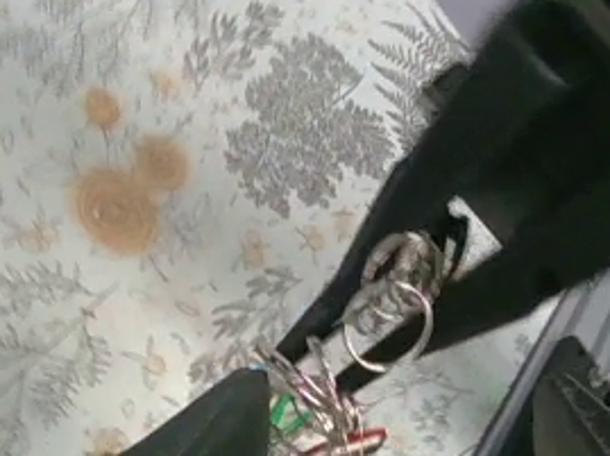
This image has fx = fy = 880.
I wonder if the point at (490, 273) is further away from the camera than the point at (180, 330). Return a boolean. -> False
Checking: how far is the point at (558, 180) from my camera right now? Use cm. Tell me briefly. -> Approximately 21.1 centimetres.
Q: distance between the point at (128, 112) and the point at (180, 330)? Use cm. Tell me briefly. -> Around 11.8 centimetres, point to point.
What's the distance to the point at (534, 87) from the camera position? Use cm. Tell me briefly. -> 18.5 centimetres from the camera.
Please tell me the depth of the point at (123, 119) as seen from the camera. Use cm. Tell me briefly. -> 46.4 centimetres, roughly.
Distance from camera to the point at (236, 280): does it exceed 100 centimetres? Return a boolean. -> False
How far does the point at (128, 112) lie from the point of view of this shot? Use cm. Tell me briefly. -> Looks like 46.9 centimetres.
